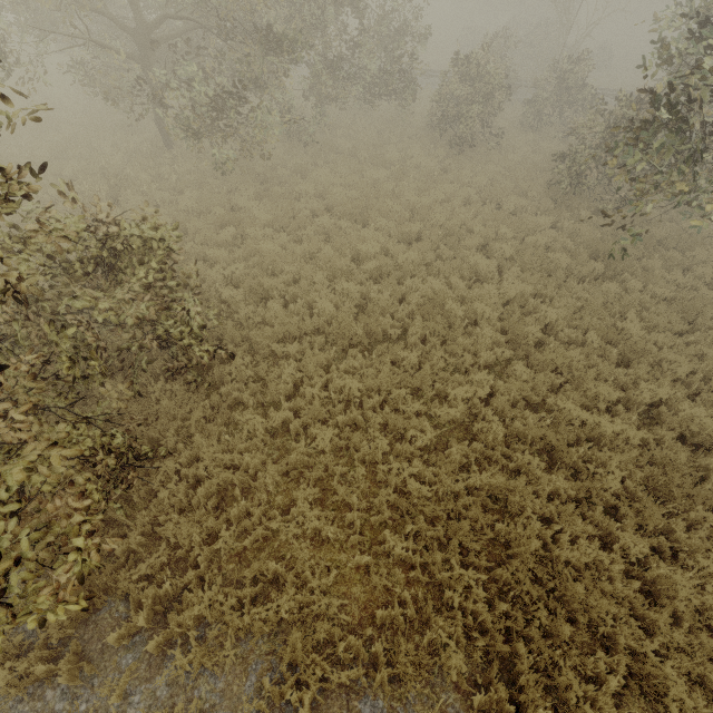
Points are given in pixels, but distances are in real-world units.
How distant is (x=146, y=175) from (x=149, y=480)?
1119 cm

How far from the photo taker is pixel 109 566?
4746 millimetres

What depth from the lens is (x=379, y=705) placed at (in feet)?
14.1

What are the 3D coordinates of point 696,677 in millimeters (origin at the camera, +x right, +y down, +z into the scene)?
(4147, 3916, 4344)

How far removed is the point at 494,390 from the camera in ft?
25.0

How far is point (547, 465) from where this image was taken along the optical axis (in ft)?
20.7

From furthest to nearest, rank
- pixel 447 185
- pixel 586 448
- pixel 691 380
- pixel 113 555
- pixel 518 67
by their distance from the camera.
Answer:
pixel 518 67 > pixel 447 185 > pixel 691 380 > pixel 586 448 > pixel 113 555

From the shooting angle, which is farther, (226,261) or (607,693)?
(226,261)

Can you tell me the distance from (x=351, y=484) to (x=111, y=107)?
20707mm

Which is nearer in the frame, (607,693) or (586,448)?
(607,693)

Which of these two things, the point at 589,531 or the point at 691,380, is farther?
the point at 691,380

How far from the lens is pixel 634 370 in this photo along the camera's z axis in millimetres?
8102

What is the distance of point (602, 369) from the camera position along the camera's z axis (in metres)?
7.89

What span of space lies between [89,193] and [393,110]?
1607cm

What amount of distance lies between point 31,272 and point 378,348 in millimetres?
6024

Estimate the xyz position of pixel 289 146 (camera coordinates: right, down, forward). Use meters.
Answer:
(-2.80, -8.74, 14.84)

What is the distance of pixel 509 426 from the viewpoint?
7078 millimetres

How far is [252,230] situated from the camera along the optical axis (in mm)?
10453

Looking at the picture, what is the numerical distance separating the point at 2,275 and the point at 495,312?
330 inches

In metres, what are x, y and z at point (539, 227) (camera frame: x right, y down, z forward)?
(6.20, -4.35, 12.06)

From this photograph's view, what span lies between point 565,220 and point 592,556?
11157mm

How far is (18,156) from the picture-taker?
13406 mm

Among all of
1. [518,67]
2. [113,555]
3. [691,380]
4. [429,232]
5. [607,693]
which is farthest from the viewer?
[518,67]
